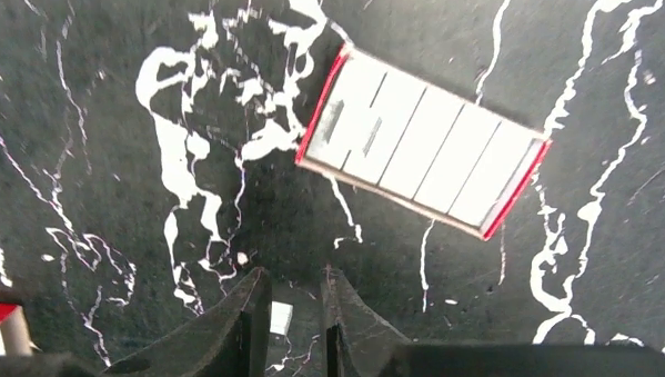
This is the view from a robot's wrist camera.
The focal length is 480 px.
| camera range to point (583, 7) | 0.145m |
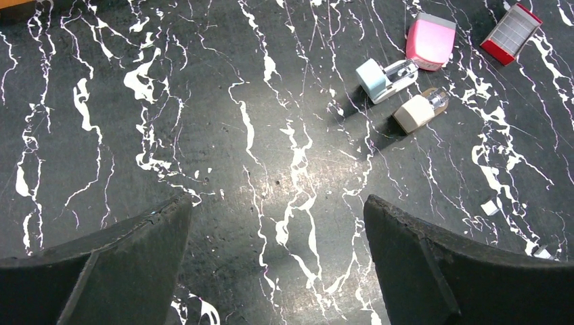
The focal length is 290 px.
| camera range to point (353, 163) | 0.281m |
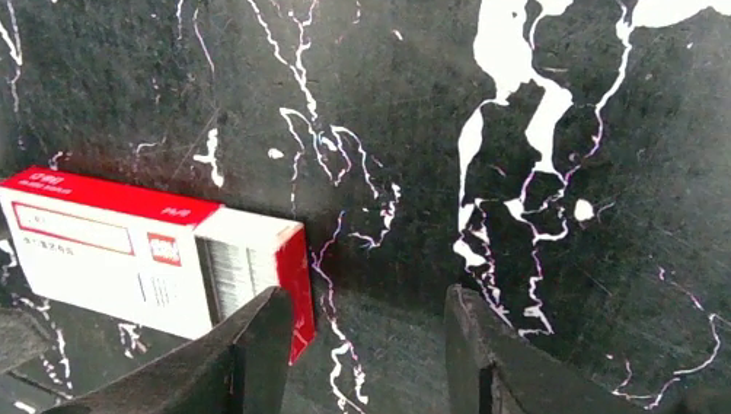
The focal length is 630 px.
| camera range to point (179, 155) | 0.167m |
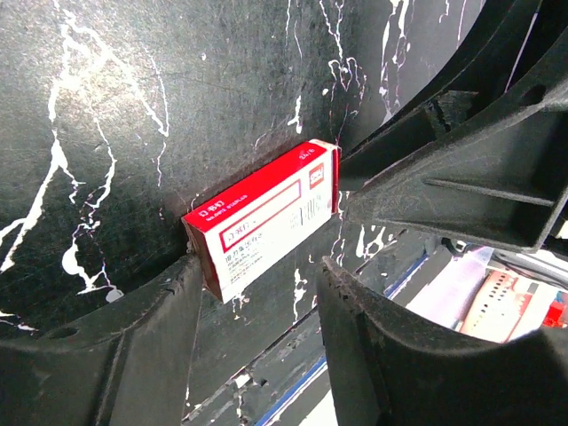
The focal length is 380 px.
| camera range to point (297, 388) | 0.283m |
